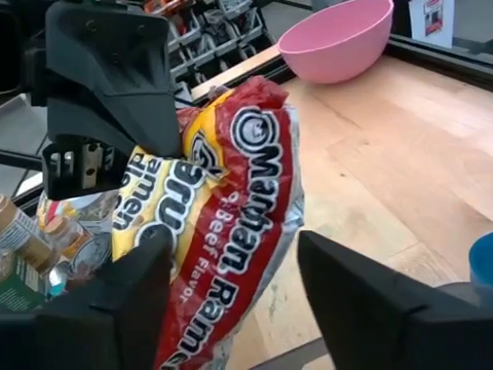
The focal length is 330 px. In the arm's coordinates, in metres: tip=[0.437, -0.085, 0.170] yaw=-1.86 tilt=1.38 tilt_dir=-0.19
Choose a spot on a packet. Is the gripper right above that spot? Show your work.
Packet: pixel (224, 195)
Where the gripper would land: (234, 243)
Gap right in the picture ≈ 0.003 m
Gap up in the picture ≈ 0.006 m
Picture right, in the arm's axes = (cos(yaw), sin(yaw)) = (cos(-1.86), sin(-1.86)) = (-0.285, -0.958)
Picture up, in the arm's axes = (-sin(yaw), cos(yaw)) = (0.958, -0.285)
Move = gap right × picture right + gap up × picture up = 0.003 × (-0.285, -0.958) + 0.006 × (0.958, -0.285) = (0.005, -0.005) m
New position = tip + move = (0.437, -0.085) + (0.005, -0.005) = (0.442, -0.090) m
Distance to move = √(0.005² + (-0.005)²) = 0.007 m
Lined up (within 0.02 m)? 0.007 < 0.02, so yes
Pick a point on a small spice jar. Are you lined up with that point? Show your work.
Small spice jar: pixel (5, 282)
Where the gripper would land: (234, 243)
Gap right in the picture ≈ -0.279 m
Gap up in the picture ≈ 0.151 m (as if seen from straight overhead; perspective puts the point's pixel below the landing spot)
Picture right, in the arm's axes = (cos(yaw), sin(yaw)) = (cos(-1.86), sin(-1.86)) = (-0.285, -0.958)
Picture up, in the arm's axes = (-sin(yaw), cos(yaw)) = (0.958, -0.285)
Move = gap right × picture right + gap up × picture up = -0.279 × (-0.285, -0.958) + 0.151 × (0.958, -0.285) = (0.224, 0.224) m
New position = tip + move = (0.437, -0.085) + (0.224, 0.224) = (0.661, 0.139) m
Distance to move = √(0.224² + 0.224²) = 0.317 m
Lined up (within 0.02 m)? 0.317 ≥ 0.02, so no
